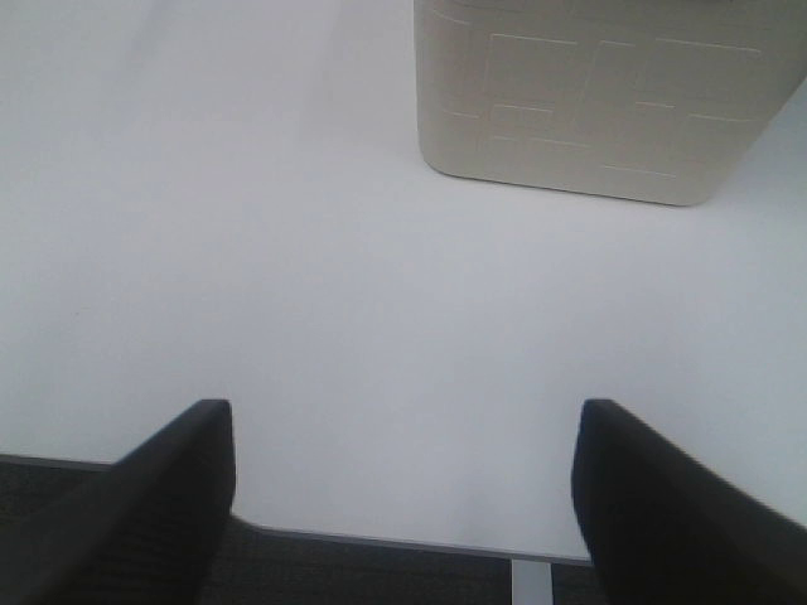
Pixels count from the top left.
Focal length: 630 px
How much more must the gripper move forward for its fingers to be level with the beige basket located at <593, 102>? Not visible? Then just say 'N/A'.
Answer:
25.4 cm
